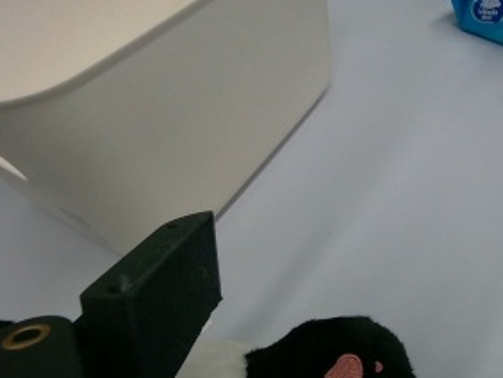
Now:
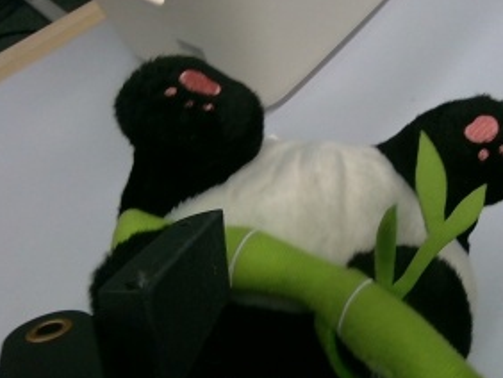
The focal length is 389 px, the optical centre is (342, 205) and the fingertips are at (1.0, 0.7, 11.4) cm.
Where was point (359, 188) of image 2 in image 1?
out of view
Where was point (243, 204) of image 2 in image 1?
out of view
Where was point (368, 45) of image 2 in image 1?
[286, 167]
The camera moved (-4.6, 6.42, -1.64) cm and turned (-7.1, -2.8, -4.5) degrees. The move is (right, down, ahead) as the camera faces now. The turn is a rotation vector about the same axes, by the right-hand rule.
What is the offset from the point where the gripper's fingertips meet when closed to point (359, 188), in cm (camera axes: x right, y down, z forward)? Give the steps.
In image 1: out of view, so can't triangulate
Depth ≈ 13.8 cm
Right of the camera = (x − centre x) × depth / focal length = (359 − 342) × 13.8 / 389 = 0.6 cm
Down from the camera = (y − centre y) × depth / focal length = (188 − 205) × 13.8 / 389 = -0.6 cm
Offset = (right, down, depth) − fingertips = (0.6, -0.6, 13.8) − (1.0, 0.7, 11.4) = (-0.4, -1.3, 2.4) cm
If I closed now, would that point be between the fingertips? no
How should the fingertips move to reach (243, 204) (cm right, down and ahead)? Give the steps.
In image 1: out of view, so can't triangulate
Depth ≈ 13.6 cm
Right of the camera = (x − centre x) × depth / focal length = (243 − 342) × 13.6 / 389 = -3.5 cm
Down from the camera = (y − centre y) × depth / focal length = (204 − 205) × 13.6 / 389 = 0.0 cm
Offset = (right, down, depth) − fingertips = (-3.5, 0.0, 13.6) − (1.0, 0.7, 11.4) = (-4.5, -0.7, 2.2) cm
If I closed now, would that point be between the fingertips? no
